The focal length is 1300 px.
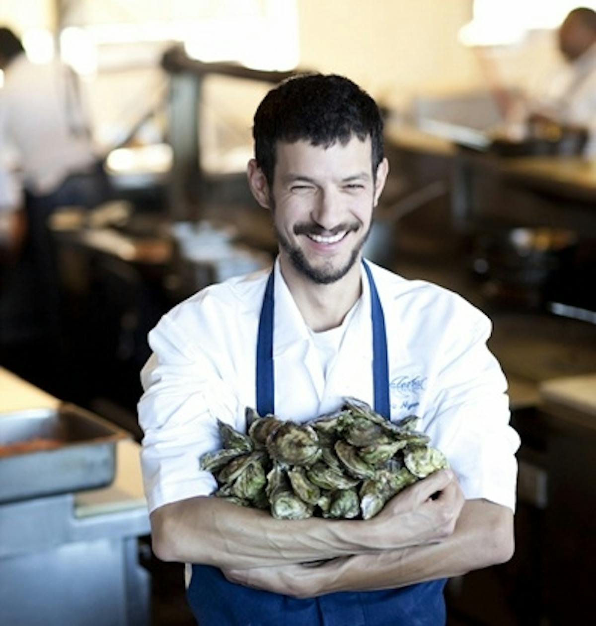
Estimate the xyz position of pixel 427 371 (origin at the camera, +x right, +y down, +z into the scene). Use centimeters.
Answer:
(17, 8, 170)

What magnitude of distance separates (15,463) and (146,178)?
4.04 m

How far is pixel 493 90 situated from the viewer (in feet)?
25.4

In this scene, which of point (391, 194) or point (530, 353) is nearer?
point (530, 353)

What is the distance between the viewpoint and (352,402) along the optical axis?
1.64m

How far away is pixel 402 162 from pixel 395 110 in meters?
2.24

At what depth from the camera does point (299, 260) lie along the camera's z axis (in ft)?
5.45

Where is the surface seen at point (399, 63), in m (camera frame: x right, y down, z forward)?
(0.65, -1.61, 8.39)

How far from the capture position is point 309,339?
1.72 meters

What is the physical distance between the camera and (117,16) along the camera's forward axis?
7.43 meters

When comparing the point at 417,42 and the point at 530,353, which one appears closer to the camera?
the point at 530,353

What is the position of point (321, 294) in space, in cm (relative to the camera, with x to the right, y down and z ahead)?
(3, -3, 174)

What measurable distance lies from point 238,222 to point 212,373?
298 cm

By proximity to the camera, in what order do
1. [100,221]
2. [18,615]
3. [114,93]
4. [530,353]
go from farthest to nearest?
[114,93] → [100,221] → [530,353] → [18,615]

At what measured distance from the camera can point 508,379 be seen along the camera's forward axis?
3.33 meters

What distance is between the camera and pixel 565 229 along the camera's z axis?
12.3 ft

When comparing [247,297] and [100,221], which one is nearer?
[247,297]

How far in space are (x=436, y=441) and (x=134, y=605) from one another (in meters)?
1.15

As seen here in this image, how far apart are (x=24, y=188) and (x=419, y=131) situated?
1757mm

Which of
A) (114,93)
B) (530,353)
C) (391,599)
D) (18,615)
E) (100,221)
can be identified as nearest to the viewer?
(391,599)

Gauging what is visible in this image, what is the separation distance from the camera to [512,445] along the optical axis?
5.61ft

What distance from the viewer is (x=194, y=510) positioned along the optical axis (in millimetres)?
1591

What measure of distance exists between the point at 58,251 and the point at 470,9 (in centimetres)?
434
